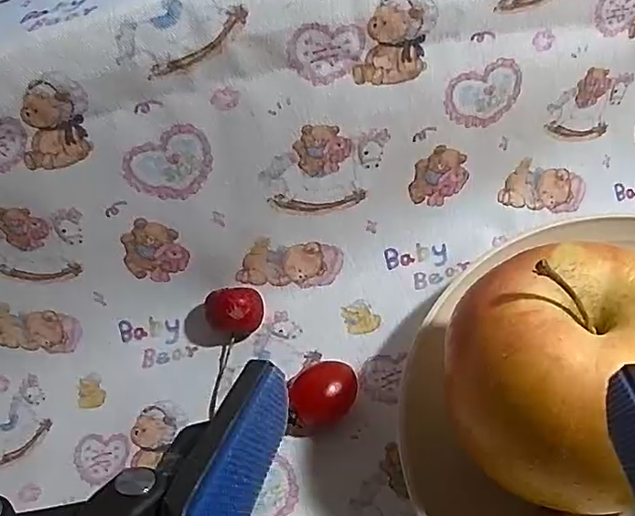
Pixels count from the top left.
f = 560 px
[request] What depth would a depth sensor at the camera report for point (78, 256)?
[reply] 0.232 m.
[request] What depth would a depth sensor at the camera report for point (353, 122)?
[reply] 0.216 m.
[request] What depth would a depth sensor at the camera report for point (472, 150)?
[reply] 0.242 m.
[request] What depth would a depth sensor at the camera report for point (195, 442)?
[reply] 0.094 m.
